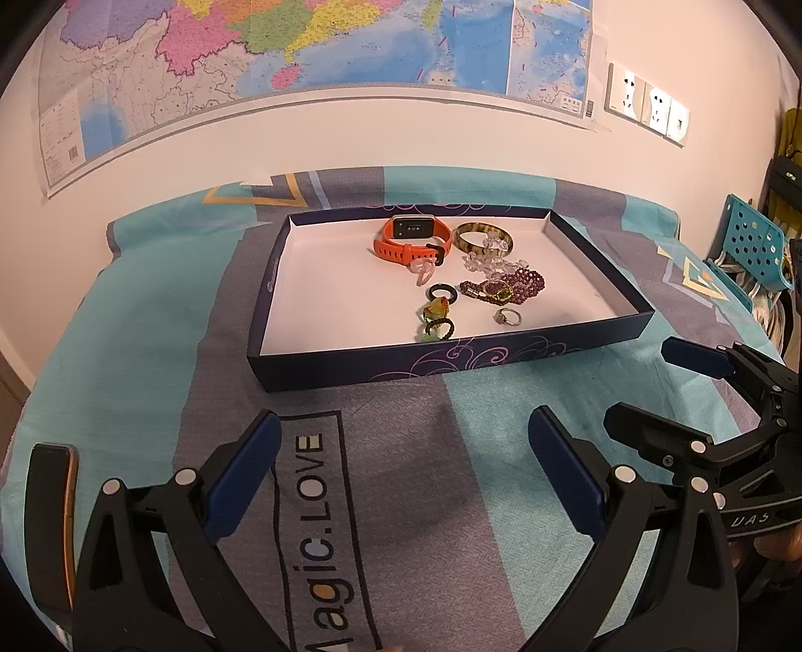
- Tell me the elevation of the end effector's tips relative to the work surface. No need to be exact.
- 0.04 m
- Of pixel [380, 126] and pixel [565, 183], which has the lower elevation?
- Pixel [565, 183]
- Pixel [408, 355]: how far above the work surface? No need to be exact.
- 0.02 m
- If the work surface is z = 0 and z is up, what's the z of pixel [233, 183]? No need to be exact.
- 0.04 m
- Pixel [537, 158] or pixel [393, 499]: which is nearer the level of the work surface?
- Pixel [393, 499]
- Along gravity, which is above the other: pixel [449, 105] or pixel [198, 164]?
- Pixel [449, 105]
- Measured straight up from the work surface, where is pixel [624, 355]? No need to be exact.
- 0.00 m
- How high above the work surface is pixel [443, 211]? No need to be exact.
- 0.02 m
